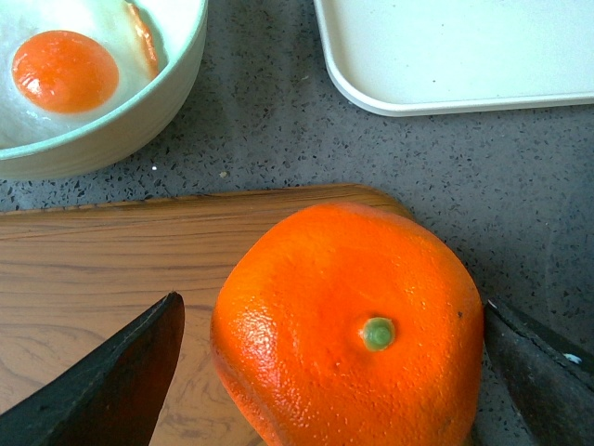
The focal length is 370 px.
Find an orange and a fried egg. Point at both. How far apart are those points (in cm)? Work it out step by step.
Orange: at (347, 322), depth ≈ 8.3 cm
Fried egg: at (77, 58), depth ≈ 14.9 cm
Difference in the image plane ≈ 13.5 cm
Depth difference = 14.9 − 8.3 = 6.6 cm
Distance = √(difference in the image plane² + depth difference²) = √(13.5² + 6.6²) = 15.0 cm
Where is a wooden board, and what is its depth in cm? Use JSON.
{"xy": [83, 268], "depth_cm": 13.9}
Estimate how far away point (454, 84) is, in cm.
19.6
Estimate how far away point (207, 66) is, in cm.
18.6
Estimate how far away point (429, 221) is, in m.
0.17
